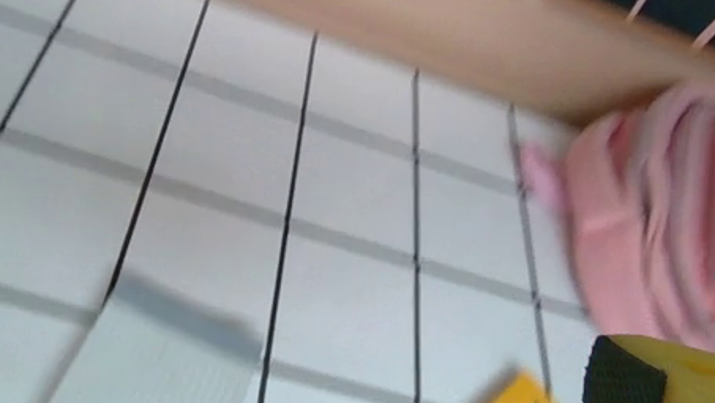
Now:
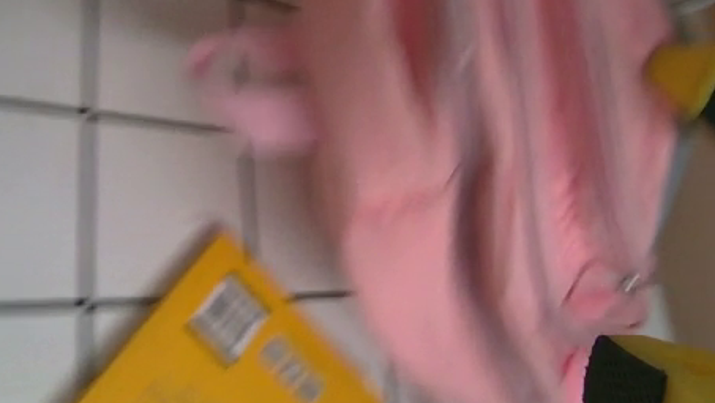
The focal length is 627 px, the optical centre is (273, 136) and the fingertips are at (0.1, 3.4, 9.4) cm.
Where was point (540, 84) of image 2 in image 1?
out of view
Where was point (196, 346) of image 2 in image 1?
out of view
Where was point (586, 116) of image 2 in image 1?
out of view
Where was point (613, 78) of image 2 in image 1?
out of view
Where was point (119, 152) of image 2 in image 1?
[437, 295]
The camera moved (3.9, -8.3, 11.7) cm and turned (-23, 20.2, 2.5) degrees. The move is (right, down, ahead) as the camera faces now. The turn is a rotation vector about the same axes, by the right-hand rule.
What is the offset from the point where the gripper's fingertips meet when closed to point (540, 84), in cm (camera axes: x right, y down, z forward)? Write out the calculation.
Same point in image 1: out of view, so can't triangulate
Estimated depth ~ 27.9 cm
Right of the camera = (x - centre x) * depth / focal length = (540 - 273) * 27.9 / 627 = 11.9 cm
Down from the camera = (y - centre y) * depth / focal length = (84 - 136) * 27.9 / 627 = -2.3 cm
Offset = (right, down, depth) - fingertips = (11.9, -2.3, 27.9) - (0.1, 3.4, 9.4) = (11.8, -5.7, 18.5) cm
If I closed now, would that point be between the fingertips? no
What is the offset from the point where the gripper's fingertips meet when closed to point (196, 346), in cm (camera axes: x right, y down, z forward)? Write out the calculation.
Same point in image 1: out of view, so can't triangulate
Estimated depth ~ 32.0 cm
Right of the camera = (x - centre x) * depth / focal length = (196 - 273) * 32.0 / 627 = -3.9 cm
Down from the camera = (y - centre y) * depth / focal length = (346 - 136) * 32.0 / 627 = 10.7 cm
Offset = (right, down, depth) - fingertips = (-3.9, 10.7, 32.0) - (0.1, 3.4, 9.4) = (-4.0, 7.3, 22.6) cm
If I closed now, would that point be between the fingertips? no
